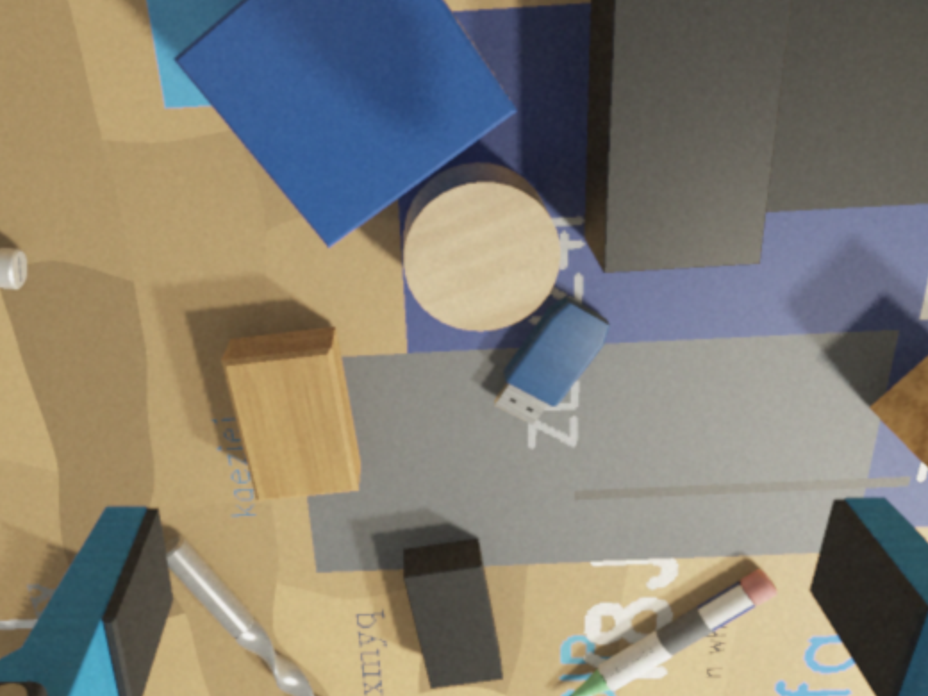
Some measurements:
The side offset from the fingertips to the block at pixel <293, 413> works out to 4.4 cm to the left.
The left/right gap between the gripper fingers and the block at pixel <347, 75> measures 2.4 cm to the left.
The arm's lateral step to align the jaws with the block at pixel <684, 90> is 5.4 cm to the right.
The picture puts the block at pixel <293, 413> at a depth of 25.4 cm.
To line the gripper up with the plug at pixel <552, 359>, it needs to move 3.3 cm to the right.
The separation between the fingertips and the cylinder at pixel <480, 247> measures 11.3 cm.
